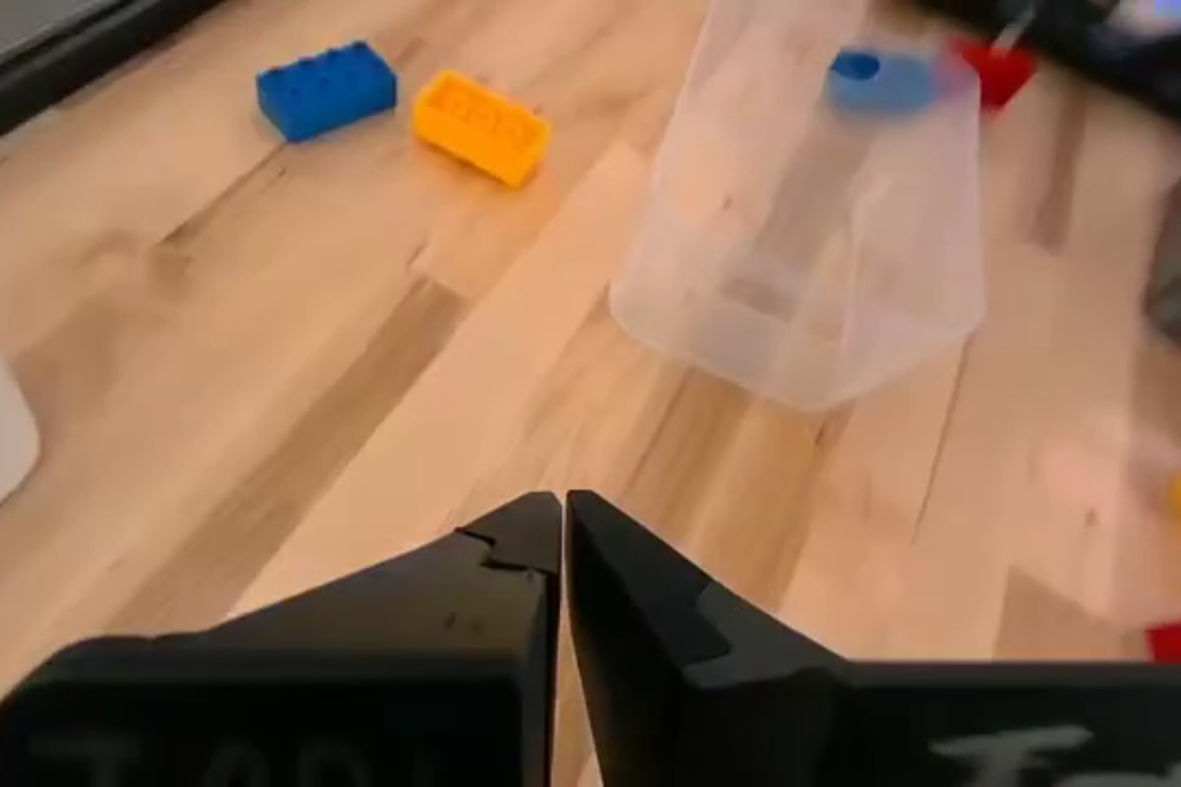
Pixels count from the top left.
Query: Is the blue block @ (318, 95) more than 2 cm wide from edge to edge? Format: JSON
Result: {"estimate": true}
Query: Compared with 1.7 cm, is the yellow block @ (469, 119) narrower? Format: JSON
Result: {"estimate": false}
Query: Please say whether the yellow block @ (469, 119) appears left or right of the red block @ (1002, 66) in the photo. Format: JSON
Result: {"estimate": "left"}
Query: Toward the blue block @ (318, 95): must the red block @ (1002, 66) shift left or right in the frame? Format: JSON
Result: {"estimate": "left"}
